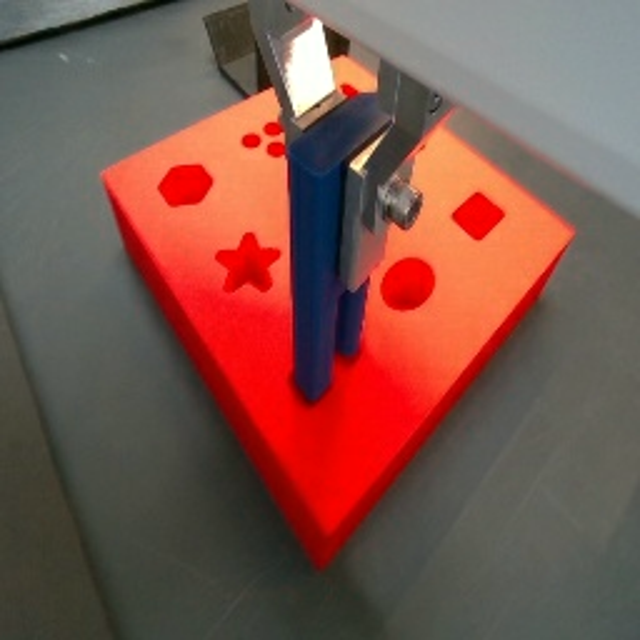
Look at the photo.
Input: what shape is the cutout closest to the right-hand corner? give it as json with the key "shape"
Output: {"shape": "square"}
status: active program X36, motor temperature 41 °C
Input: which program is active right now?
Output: the active program is X36.
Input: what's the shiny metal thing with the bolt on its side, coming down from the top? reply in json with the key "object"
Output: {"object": "gripper"}
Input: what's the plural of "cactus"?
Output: the plural of cactus is cacti, though cactuses is fine too.
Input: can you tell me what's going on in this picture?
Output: a metal gripper is holding a blue two-pronged piece over a red block with shaped holes, on a grey surface.
Input: Going by depth from the camera, is the red block at (301,413) the nearer one relative to the hexagon at (186,183)?
Output: yes
